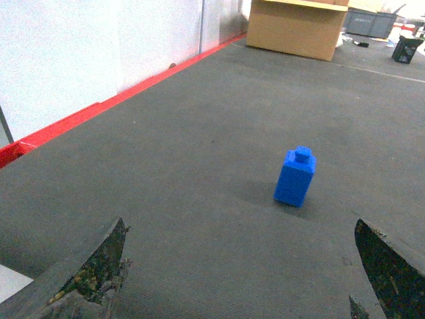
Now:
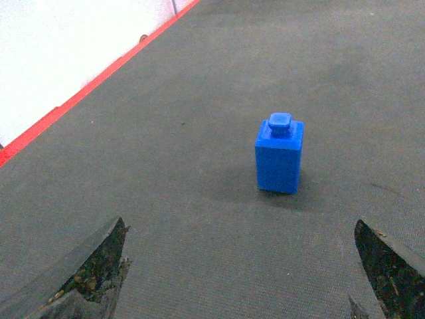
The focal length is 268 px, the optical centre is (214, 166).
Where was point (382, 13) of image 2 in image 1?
[365, 99]
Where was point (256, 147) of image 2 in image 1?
[283, 166]
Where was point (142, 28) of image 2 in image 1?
[174, 58]
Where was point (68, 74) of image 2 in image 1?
[113, 79]
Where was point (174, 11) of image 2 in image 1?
[199, 51]
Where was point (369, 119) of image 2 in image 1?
[353, 170]
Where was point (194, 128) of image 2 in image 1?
[221, 147]
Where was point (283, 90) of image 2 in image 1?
[290, 135]
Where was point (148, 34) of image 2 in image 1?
[176, 64]
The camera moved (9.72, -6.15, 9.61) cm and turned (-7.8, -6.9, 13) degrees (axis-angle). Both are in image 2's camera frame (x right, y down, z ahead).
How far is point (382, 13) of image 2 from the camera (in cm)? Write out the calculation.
Match in image 1: (365, 99)
Lens distortion: small
Without the rotation = (365, 99) rotated by (7.8, 6.9, -13) degrees = (394, 10)
Disparity in x = 394 - 382 = 12 px
Pixels from centre = 394 - 214 = 180 px
Depth = (focal length * move right - pixels from centre * move ahead) / disparity = (268 * 9.72 - 180 * 9.61) / 12 = (2604.96 - 1729.8) / 12 = 875.16 / 12 = 72.9 cm
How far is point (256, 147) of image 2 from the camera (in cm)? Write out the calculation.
Match in image 1: (283, 166)
Lens distortion: small
Without the rotation = (283, 166) rotated by (7.8, 6.9, -13) degrees = (314, 109)
Disparity in x = 314 - 256 = 58 px
Pixels from centre = 314 - 214 = 100 px
Depth = (focal length * move right - pixels from centre * move ahead) / disparity = (268 * 9.72 - 100 * 9.61) / 58 = (2604.96 - 961) / 58 = 1643.96 / 58 = 28.3 cm
